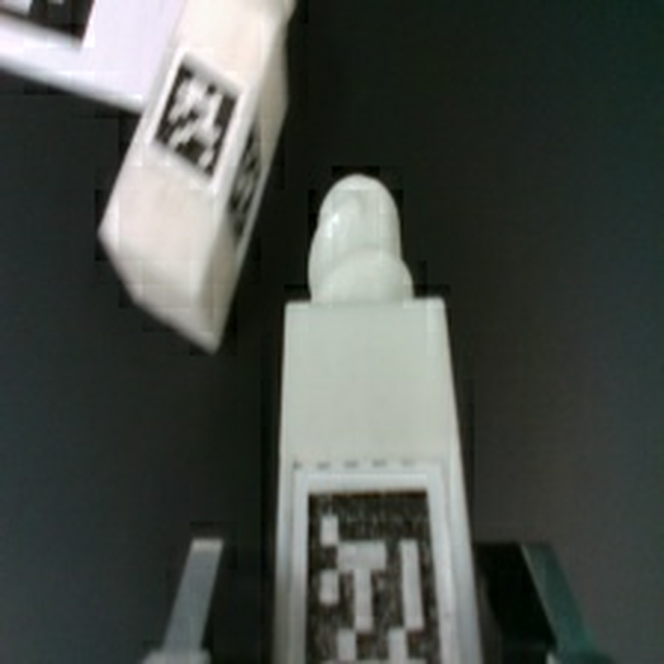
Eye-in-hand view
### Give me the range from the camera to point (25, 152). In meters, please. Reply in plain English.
Point (25, 152) sits about 0.167 metres away.

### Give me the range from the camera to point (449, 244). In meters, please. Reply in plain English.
Point (449, 244) sits about 0.169 metres away.

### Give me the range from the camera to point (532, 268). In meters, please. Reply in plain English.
Point (532, 268) sits about 0.169 metres away.

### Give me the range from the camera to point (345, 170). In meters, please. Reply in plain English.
Point (345, 170) sits about 0.172 metres away.

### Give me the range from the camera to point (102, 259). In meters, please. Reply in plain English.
Point (102, 259) sits about 0.161 metres away.

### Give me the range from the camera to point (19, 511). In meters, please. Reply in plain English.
Point (19, 511) sits about 0.145 metres away.

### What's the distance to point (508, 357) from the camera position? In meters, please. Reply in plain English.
Point (508, 357) sits about 0.163 metres away.

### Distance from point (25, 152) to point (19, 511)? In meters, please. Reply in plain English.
Straight line: 0.072 metres.

